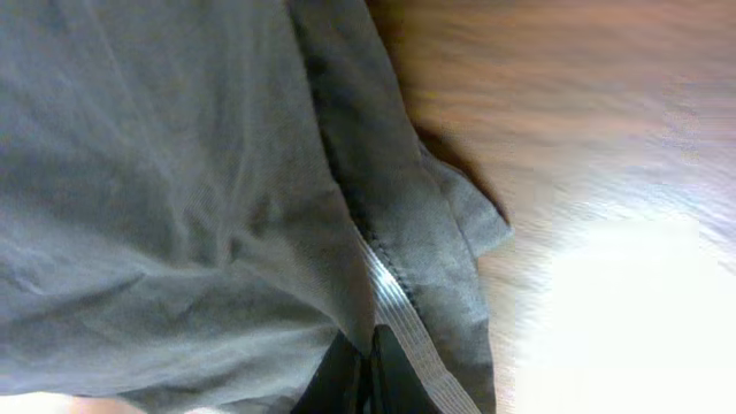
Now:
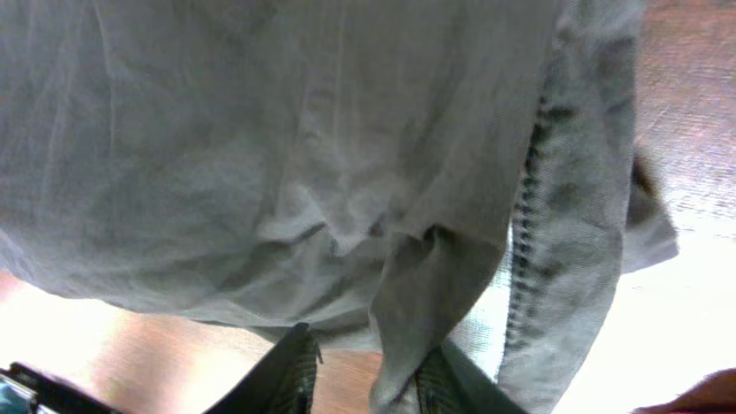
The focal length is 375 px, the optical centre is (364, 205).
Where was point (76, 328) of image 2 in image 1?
out of view
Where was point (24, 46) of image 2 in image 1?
out of view
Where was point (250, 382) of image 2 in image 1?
on the gripper
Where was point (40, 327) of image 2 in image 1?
out of view
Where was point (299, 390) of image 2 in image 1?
on the gripper
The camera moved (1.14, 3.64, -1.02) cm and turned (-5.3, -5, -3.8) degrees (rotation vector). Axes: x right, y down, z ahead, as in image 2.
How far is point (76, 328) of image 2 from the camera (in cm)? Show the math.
In image 1: out of view, so can't triangulate
Depth by eye ≈ 37.4 cm
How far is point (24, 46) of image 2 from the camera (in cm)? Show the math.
In image 1: out of view, so can't triangulate
Depth by eye ≈ 18.2 cm
